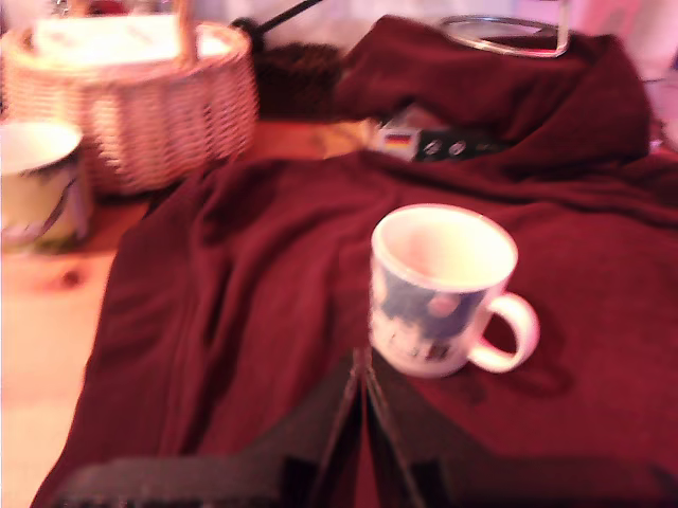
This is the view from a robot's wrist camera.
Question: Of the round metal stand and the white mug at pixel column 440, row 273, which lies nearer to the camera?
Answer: white mug

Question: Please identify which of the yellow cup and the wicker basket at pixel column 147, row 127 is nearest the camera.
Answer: yellow cup

